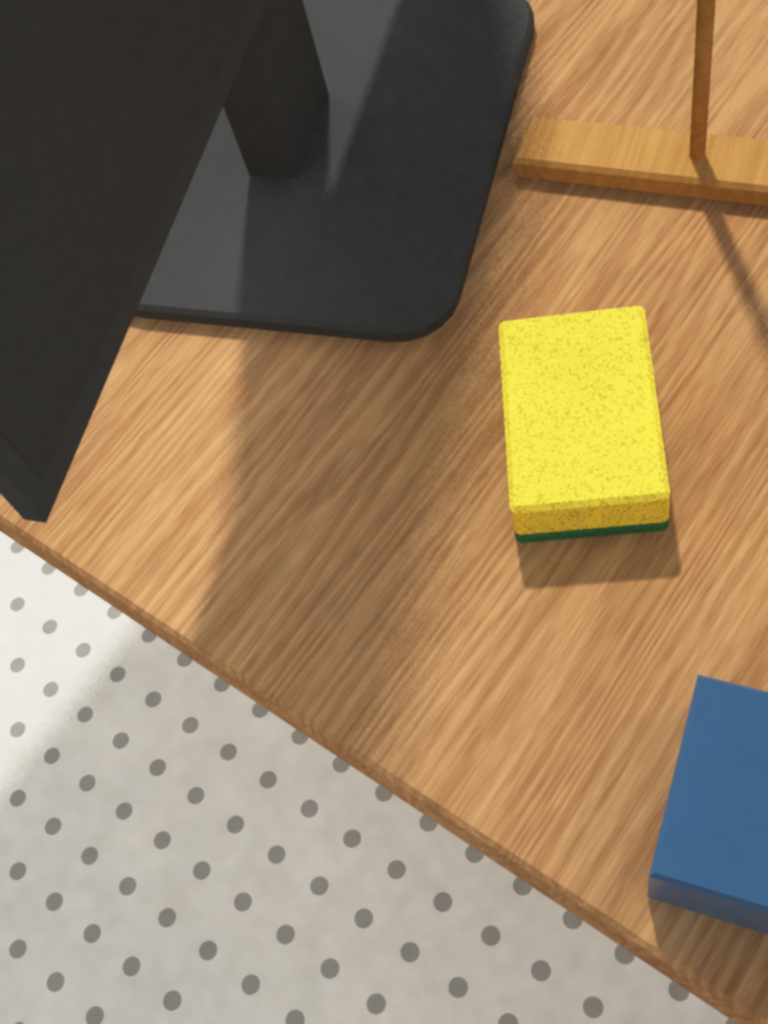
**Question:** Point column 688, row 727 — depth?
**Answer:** 38.3 centimetres

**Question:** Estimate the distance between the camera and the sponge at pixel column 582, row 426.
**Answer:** 45.3 centimetres

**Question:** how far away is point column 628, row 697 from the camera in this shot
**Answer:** 42.6 centimetres

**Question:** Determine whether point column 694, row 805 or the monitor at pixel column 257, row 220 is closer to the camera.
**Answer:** point column 694, row 805

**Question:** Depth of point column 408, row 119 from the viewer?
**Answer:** 57.3 centimetres

